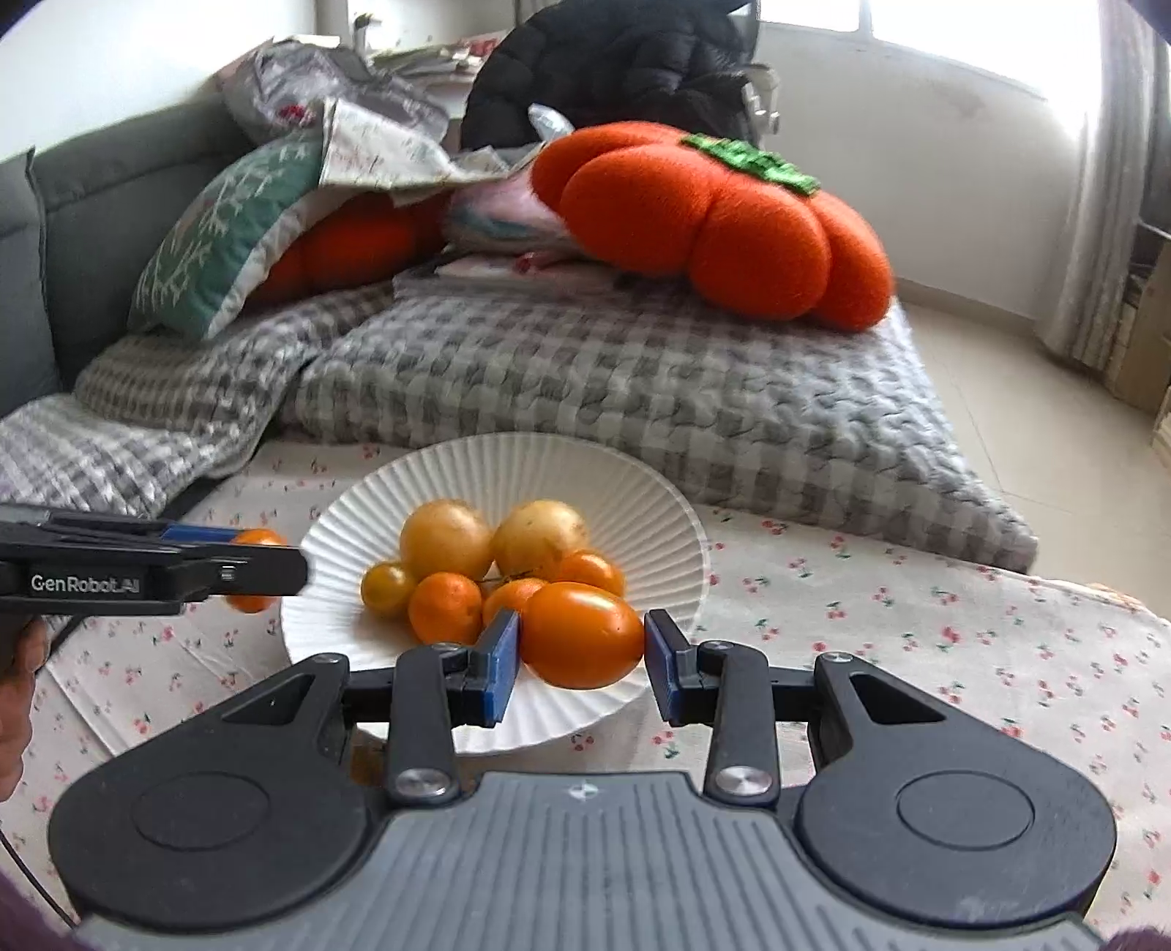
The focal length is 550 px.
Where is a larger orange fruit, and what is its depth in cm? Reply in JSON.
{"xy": [579, 635], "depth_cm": 13.3}
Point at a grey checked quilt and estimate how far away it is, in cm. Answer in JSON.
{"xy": [811, 424], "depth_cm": 32.2}
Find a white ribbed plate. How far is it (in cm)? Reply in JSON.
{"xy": [644, 526], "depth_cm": 28.8}
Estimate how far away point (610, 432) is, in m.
0.353
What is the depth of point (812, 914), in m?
0.035
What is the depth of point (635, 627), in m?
0.138
